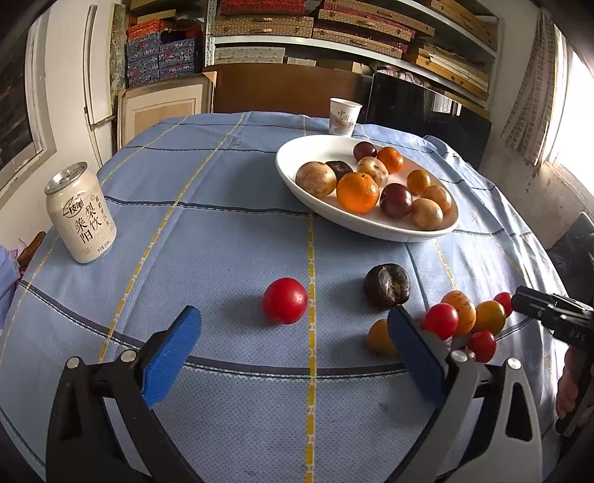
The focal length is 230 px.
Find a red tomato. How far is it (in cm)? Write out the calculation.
Position in the image: (285, 295)
Edges: (282, 323), (288, 277)
Span in pixels = √((288 − 282)² + (323 − 277)²) = 46 px
Real span ≈ 3.2 cm
Depth = focal length × real span ÷ span in pixels = 230 × 3.2 ÷ 46 = 16.0 cm
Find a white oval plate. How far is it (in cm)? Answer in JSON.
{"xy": [322, 148], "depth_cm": 35.0}
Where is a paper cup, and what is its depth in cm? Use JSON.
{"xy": [343, 111], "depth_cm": 42.1}
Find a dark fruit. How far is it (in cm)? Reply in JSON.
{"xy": [386, 285], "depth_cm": 16.9}
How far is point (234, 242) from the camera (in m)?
0.21
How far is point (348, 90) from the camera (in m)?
1.05
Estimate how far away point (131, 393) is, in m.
0.04
